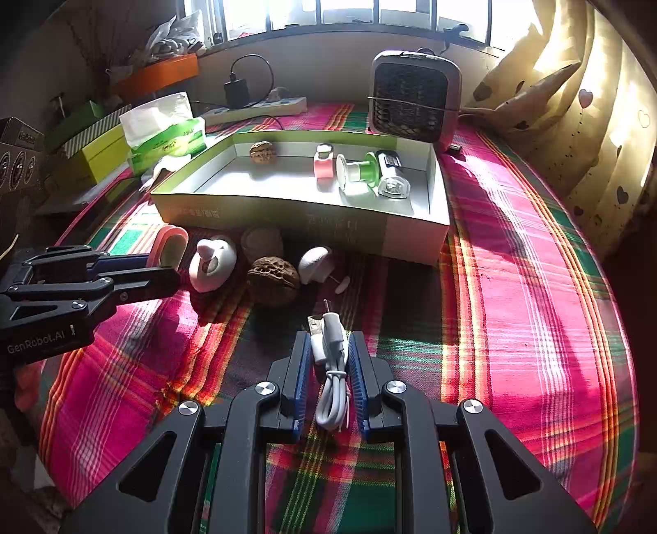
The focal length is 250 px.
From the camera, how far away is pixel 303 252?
17.0 cm

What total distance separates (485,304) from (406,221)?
0.074 m

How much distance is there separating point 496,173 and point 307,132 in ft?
0.804

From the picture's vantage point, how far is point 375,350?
125mm

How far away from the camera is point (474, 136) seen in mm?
360

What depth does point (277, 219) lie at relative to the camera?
0.530ft

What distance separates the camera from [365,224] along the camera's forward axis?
0.146 meters

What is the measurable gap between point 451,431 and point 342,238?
0.125m

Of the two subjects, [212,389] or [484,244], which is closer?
[212,389]

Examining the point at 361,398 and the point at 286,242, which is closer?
the point at 361,398

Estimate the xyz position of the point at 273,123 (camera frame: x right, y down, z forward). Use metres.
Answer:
(-0.094, -0.271, 0.384)

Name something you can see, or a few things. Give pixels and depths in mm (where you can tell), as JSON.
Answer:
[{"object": "dark walnut", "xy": [273, 279], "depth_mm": 131}, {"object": "pale ball", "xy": [263, 245], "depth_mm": 156}, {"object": "coiled white USB cable", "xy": [331, 394]}, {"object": "grey heater", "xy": [415, 101], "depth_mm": 233}]

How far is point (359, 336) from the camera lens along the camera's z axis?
111 millimetres

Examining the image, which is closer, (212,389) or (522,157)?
(212,389)

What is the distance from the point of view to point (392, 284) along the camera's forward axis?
0.499ft

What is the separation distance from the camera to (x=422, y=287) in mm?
149

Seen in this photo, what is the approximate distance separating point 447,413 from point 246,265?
147 millimetres

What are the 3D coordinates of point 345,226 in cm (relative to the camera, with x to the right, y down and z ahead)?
(1.2, -3.0, 15.1)
